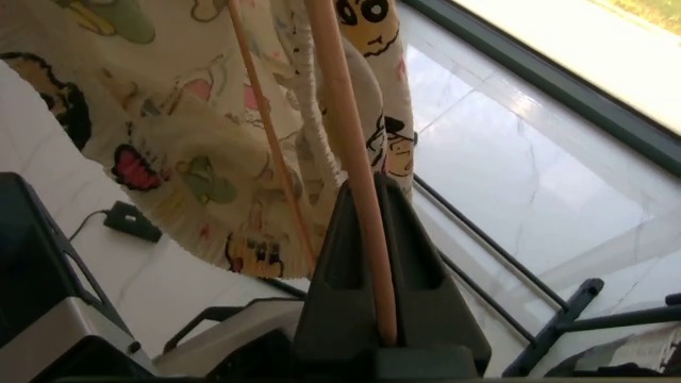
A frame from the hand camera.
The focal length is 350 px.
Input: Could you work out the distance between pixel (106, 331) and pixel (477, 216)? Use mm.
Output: 972
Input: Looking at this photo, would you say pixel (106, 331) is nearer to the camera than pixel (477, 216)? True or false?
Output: true
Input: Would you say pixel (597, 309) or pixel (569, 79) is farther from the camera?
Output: pixel (569, 79)
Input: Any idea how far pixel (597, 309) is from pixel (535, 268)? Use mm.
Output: 173
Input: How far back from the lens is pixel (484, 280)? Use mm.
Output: 987
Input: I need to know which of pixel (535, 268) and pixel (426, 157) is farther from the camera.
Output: pixel (426, 157)
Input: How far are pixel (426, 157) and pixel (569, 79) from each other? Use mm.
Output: 510
